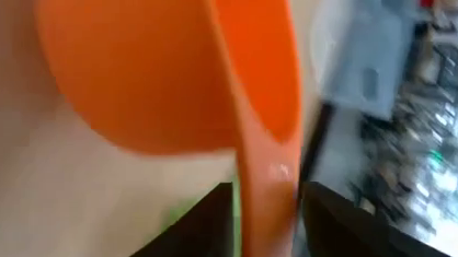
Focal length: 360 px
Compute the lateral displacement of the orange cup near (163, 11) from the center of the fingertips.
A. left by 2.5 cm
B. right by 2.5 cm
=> A. left by 2.5 cm
